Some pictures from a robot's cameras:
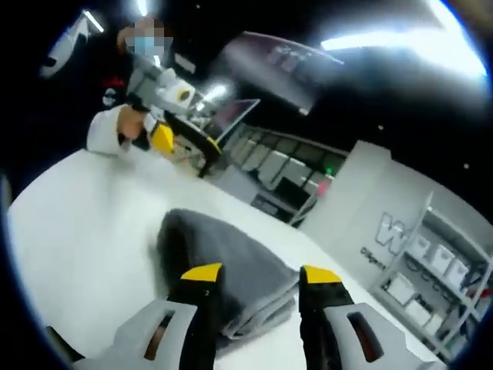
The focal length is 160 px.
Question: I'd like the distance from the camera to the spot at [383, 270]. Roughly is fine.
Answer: 1.7m

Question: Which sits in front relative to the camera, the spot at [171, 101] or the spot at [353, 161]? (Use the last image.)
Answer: the spot at [171, 101]

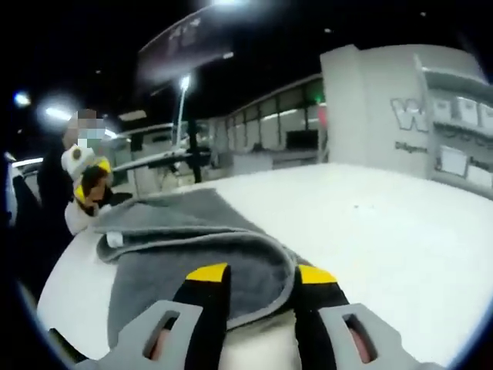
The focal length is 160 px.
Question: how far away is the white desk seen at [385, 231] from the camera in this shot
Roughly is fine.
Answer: 0.2m

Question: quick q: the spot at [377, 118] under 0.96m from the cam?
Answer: no

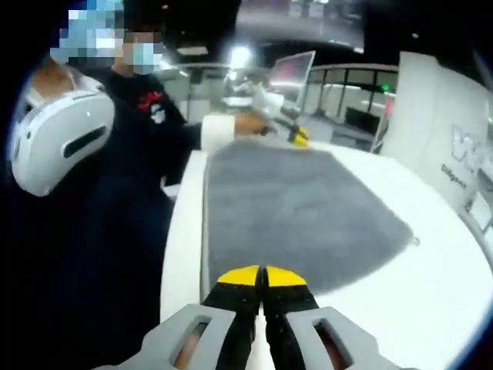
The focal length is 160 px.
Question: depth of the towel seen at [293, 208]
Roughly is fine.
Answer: 0.2m

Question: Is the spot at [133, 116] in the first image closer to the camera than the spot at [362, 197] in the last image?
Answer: yes

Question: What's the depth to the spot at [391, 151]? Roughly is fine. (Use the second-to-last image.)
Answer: 1.7m

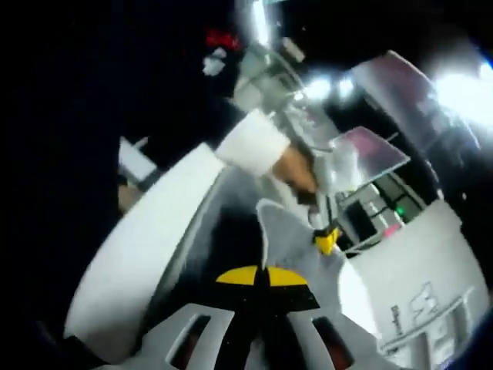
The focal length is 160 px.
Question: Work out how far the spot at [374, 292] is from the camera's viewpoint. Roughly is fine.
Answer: 1.6m

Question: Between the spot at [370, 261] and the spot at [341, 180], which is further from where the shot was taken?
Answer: the spot at [370, 261]

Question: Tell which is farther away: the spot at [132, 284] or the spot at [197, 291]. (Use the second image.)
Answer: the spot at [132, 284]

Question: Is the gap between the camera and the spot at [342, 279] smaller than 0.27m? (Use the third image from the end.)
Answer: yes

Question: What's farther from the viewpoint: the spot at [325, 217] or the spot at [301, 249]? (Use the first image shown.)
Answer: the spot at [325, 217]

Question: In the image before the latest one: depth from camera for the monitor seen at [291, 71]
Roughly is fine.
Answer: 0.5m

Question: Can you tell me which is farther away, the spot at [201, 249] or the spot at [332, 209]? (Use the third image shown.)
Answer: the spot at [332, 209]

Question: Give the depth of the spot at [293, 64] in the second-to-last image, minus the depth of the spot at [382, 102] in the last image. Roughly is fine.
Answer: 0.1m

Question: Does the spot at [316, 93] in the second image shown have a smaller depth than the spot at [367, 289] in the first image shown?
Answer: no

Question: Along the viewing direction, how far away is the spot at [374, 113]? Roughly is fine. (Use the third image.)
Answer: 2.6m

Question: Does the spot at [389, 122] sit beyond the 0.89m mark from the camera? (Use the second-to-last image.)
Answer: yes

